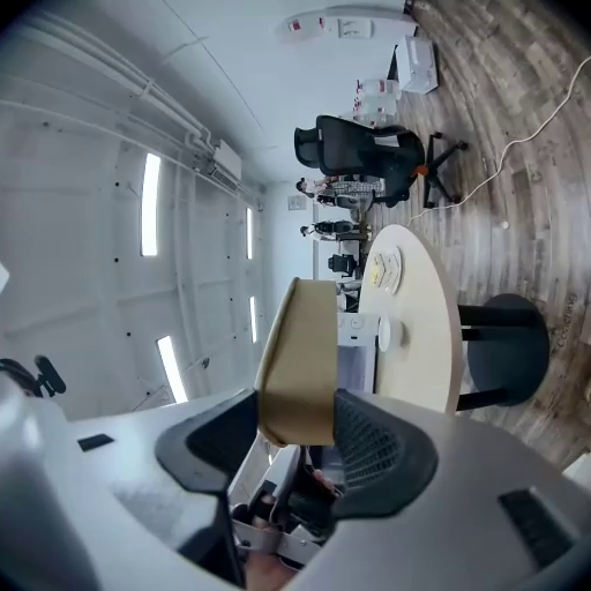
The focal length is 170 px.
Question: How far away from the viewer does the container at pixel (300,364) sit? Give it in mm.
Answer: approximately 101mm

Question: What gripper opening do I need for the container at pixel (300,364)? Give it in mm.
Answer: approximately 45mm

